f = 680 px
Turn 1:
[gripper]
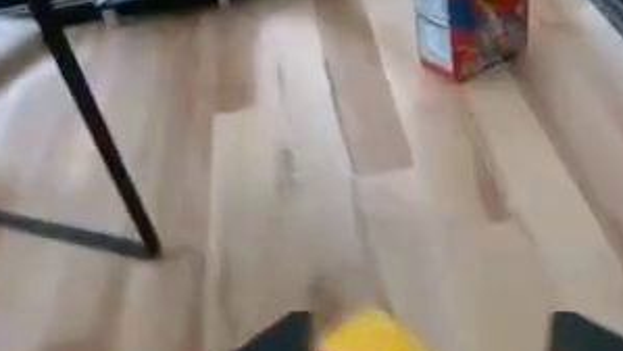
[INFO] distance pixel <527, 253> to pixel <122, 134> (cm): 31.4
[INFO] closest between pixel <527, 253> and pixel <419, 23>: pixel <527, 253>
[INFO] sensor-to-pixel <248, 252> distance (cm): 39.7
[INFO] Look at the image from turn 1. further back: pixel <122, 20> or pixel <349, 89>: pixel <122, 20>
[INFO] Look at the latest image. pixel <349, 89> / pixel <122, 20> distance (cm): 27.4
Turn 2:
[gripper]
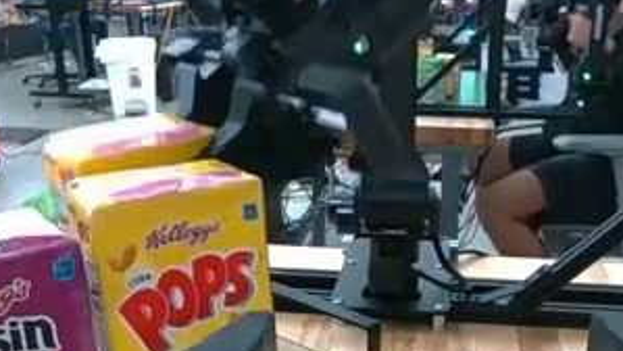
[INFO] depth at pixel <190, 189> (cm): 28.4
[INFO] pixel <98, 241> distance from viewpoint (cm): 26.4
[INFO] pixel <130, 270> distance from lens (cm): 27.3
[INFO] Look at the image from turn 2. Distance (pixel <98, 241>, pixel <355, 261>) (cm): 57.0
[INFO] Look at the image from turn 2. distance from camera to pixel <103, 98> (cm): 529.1
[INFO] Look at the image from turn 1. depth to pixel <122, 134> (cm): 52.1
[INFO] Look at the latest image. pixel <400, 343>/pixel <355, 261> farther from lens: pixel <355, 261>
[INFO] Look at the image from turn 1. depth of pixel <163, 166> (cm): 48.0
